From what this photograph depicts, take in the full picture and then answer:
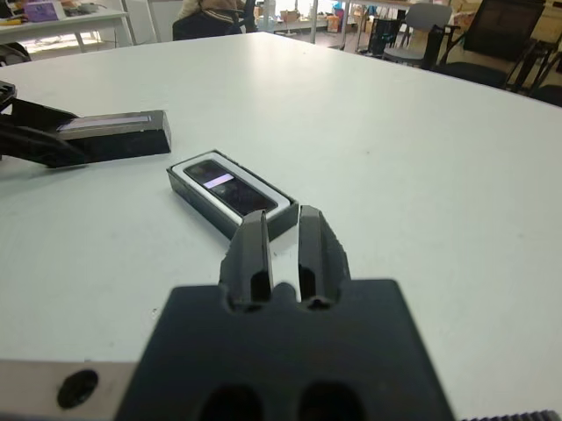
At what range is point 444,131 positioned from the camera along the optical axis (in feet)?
1.083

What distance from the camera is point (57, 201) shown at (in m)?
0.212

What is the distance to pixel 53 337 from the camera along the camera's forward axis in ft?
0.438

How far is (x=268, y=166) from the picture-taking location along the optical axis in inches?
10.23

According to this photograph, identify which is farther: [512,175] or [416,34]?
[416,34]

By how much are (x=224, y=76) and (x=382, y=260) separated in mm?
460

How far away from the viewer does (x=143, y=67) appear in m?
0.514

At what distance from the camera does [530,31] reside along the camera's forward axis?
1.725 metres

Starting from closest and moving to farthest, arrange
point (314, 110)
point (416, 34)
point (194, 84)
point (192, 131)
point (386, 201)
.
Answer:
point (386, 201)
point (192, 131)
point (314, 110)
point (194, 84)
point (416, 34)

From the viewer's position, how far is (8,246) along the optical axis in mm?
176

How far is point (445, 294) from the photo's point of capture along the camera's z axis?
0.159 meters

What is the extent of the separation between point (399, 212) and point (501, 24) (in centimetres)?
266.1

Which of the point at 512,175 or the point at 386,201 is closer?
the point at 386,201

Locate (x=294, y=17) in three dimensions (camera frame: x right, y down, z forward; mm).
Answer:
(58, -2900, 3604)

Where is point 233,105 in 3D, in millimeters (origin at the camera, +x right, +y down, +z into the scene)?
(-83, -173, 376)

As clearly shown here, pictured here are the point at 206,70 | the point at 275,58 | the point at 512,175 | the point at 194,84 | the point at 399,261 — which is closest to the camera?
the point at 399,261

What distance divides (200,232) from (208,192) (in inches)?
1.19

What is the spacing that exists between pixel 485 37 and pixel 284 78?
238.1cm

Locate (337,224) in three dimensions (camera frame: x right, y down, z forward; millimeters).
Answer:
(37, -1, 202)

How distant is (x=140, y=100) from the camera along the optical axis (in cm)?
38.2

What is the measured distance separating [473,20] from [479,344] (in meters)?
2.854

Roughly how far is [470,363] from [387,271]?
0.063 meters

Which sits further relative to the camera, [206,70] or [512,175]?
[206,70]
